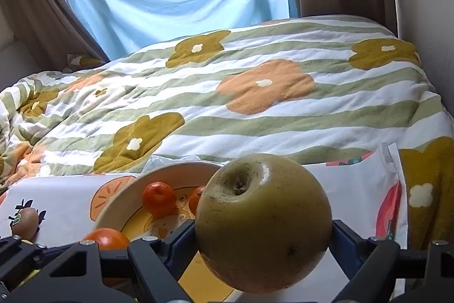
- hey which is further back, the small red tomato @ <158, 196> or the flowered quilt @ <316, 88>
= flowered quilt
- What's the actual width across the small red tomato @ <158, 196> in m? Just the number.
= 0.040
